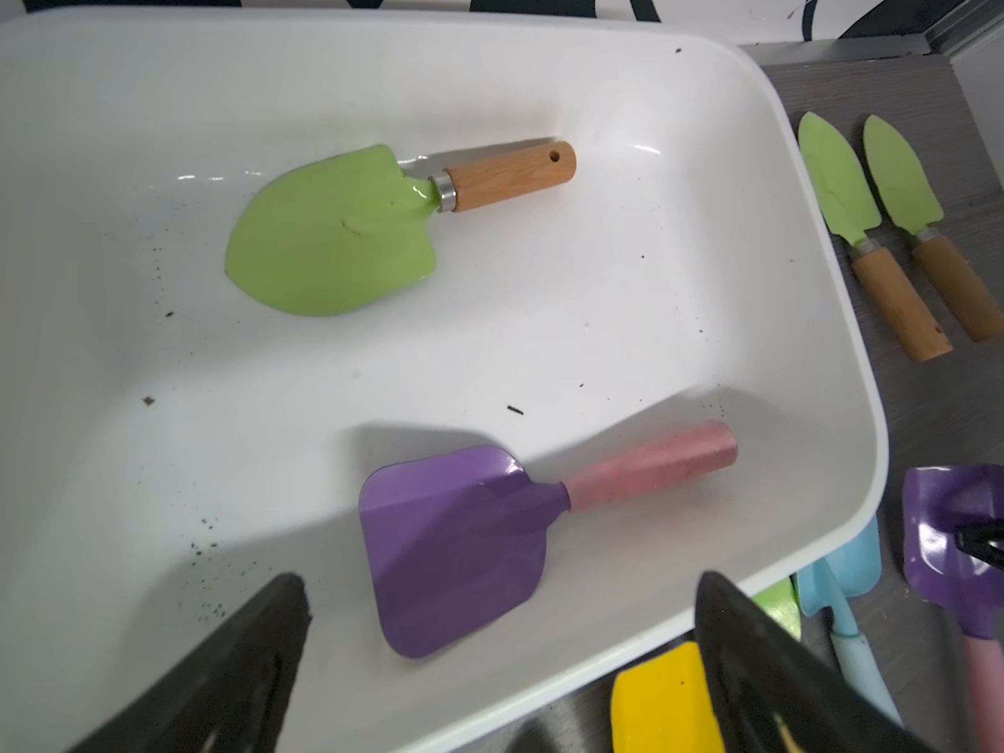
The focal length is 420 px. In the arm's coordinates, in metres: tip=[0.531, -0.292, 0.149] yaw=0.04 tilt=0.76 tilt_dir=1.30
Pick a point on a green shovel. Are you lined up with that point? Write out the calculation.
Green shovel: at (333, 241)
Where the gripper would land if lowered straight down: (430, 538)
Error right in the image ≈ -0.051 m
Error up in the image ≈ 0.126 m
Image right, in the arm's axes = (cos(yaw), sin(yaw)) = (cos(0.04), sin(0.04)) = (0.999, 0.040)
Image up, in the arm's axes = (-sin(yaw), cos(yaw)) = (-0.040, 0.999)
Move = error right · image right + error up · image up = -0.051 · (0.999, 0.040) + 0.126 · (-0.040, 0.999) = (-0.056, 0.124) m
Target = tip + move = (0.531, -0.292) + (-0.056, 0.124) = (0.475, -0.168) m
Distance to move = √((-0.056)² + 0.124²) = 0.136 m
Lined up (within 0.02 m)? 0.136 ≥ 0.02, so no
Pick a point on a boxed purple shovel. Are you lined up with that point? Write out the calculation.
Boxed purple shovel: at (448, 548)
Where the gripper would land if lowered straight down: (430, 538)
Error right in the image ≈ 0.009 m
Error up in the image ≈ -0.004 m
Image right, in the arm's axes = (cos(yaw), sin(yaw)) = (cos(0.04), sin(0.04)) = (0.999, 0.040)
Image up, in the arm's axes = (-sin(yaw), cos(yaw)) = (-0.040, 0.999)
Move = error right · image right + error up · image up = 0.009 · (0.999, 0.040) + (-0.004) · (-0.040, 0.999) = (0.009, -0.004) m
Target = tip + move = (0.531, -0.292) + (0.009, -0.004) = (0.540, -0.296) m
Distance to move = √(0.009² + (-0.004)²) = 0.010 m
Lined up (within 0.02 m)? 0.010 < 0.02, so yes
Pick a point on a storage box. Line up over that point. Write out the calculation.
Storage box: at (593, 312)
Where the gripper would land if lowered straight down: (430, 538)
Error right in the image ≈ 0.093 m
Error up in the image ≈ 0.112 m
Image right, in the arm's axes = (cos(yaw), sin(yaw)) = (cos(0.04), sin(0.04)) = (0.999, 0.040)
Image up, in the arm's axes = (-sin(yaw), cos(yaw)) = (-0.040, 0.999)
Move = error right · image right + error up · image up = 0.093 · (0.999, 0.040) + 0.112 · (-0.040, 0.999) = (0.088, 0.116) m
Target = tip + move = (0.531, -0.292) + (0.088, 0.116) = (0.619, -0.176) m
Distance to move = √(0.088² + 0.116²) = 0.146 m
Lined up already (within 0.02 m)? 0.146 ≥ 0.02, so no
